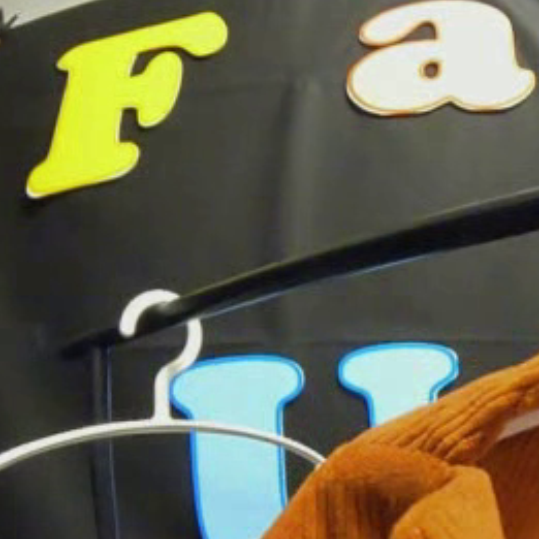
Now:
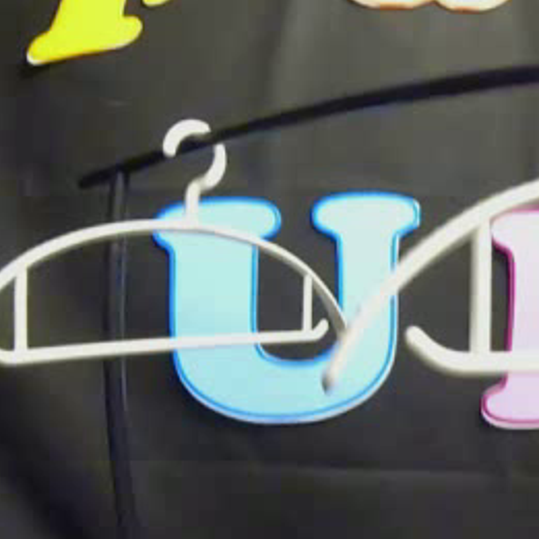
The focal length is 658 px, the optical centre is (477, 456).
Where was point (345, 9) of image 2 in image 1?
[355, 119]
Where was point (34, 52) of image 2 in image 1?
[32, 185]
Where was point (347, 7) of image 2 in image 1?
[357, 117]
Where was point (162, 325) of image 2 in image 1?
[181, 500]
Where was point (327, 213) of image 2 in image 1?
[355, 369]
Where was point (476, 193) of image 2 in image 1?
[520, 341]
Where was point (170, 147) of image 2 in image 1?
[129, 326]
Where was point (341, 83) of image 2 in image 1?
[354, 217]
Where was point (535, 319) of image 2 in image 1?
out of view
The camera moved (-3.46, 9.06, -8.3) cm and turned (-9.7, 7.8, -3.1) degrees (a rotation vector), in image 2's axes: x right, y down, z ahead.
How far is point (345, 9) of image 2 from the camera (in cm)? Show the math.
In image 1: (355, 119)
Lens distortion: too large to triangulate
Depth by eye ≈ 66.6 cm
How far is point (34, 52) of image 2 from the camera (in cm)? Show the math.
In image 1: (32, 185)
Lens distortion: too large to triangulate
Depth by eye ≈ 59.6 cm
